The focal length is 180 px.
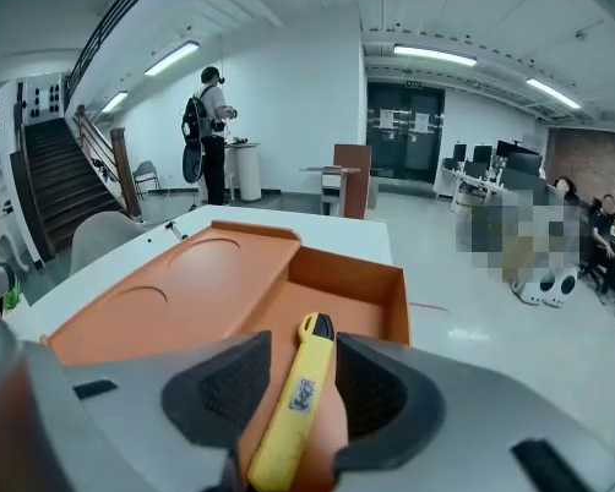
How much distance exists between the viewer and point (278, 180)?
2717 millimetres

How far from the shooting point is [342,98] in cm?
196.3

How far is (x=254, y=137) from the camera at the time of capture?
97.19 inches

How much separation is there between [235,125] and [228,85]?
2.173 feet

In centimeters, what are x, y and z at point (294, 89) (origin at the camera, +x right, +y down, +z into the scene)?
(-16.4, -208.1, 202.3)

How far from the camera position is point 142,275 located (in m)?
0.144

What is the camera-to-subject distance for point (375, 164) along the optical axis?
4.246 metres

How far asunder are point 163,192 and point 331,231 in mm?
4803

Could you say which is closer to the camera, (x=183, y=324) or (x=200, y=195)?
(x=183, y=324)

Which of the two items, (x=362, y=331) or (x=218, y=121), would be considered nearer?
(x=362, y=331)

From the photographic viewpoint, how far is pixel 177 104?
246.8 centimetres

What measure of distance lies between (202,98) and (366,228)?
2076 mm

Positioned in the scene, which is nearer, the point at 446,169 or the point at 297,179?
the point at 297,179

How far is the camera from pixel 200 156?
64.62 inches

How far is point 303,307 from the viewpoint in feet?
0.700

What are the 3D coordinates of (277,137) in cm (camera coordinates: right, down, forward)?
(-42.5, -155.1, 239.8)

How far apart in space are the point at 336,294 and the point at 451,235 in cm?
278.2

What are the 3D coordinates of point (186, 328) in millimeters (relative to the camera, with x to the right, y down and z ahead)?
(-79, 55, 103)

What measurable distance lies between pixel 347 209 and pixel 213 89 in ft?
6.765

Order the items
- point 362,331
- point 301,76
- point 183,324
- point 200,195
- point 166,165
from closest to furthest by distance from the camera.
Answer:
point 183,324, point 362,331, point 301,76, point 200,195, point 166,165

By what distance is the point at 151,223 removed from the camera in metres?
1.899

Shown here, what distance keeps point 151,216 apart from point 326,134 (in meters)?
2.805

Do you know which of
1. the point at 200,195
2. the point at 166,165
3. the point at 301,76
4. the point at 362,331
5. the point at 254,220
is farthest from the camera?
the point at 166,165
